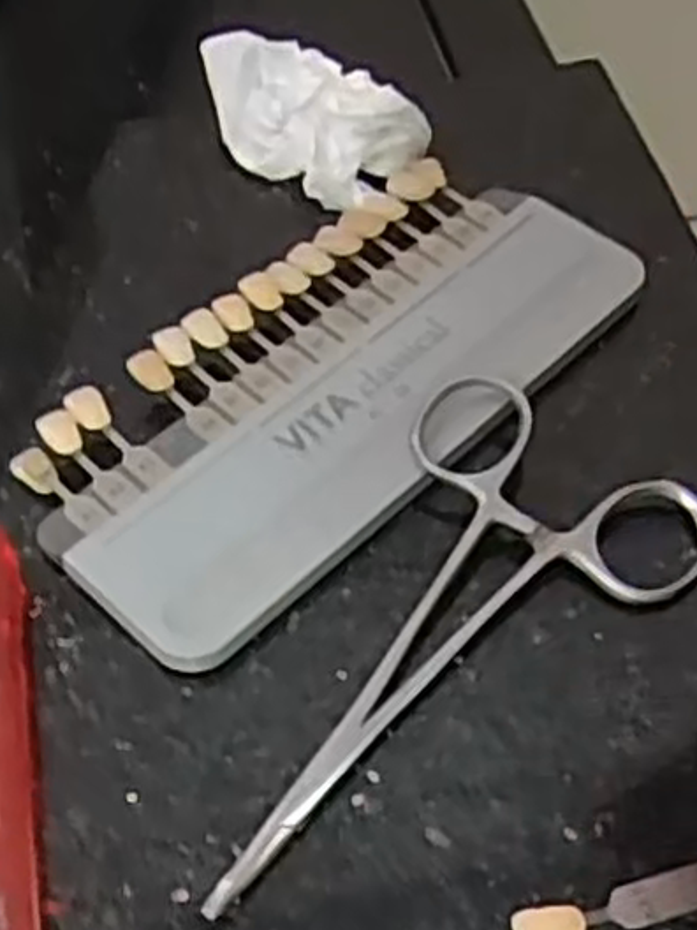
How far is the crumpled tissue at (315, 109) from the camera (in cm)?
31.5
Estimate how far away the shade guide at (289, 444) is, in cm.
27.3
